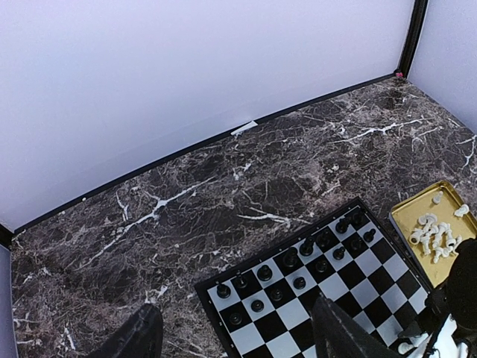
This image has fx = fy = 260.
Q: What's the distance between the gripper's fingertips and the board near (x=375, y=283), in centimeters?
A: 28.2 centimetres.
Q: how far is the hand from the black chessmen near (x=222, y=289) at the finger tips
(Unit: centimeters)
A: About 21.3 centimetres.
Q: Relative to my gripper, is the gold tray near (x=405, y=212) on the left or the right?
A: From what I can see, right.
Q: Camera-to-gold tray near (x=405, y=212) range, in centimeters?
A: Approximately 35.6 centimetres.
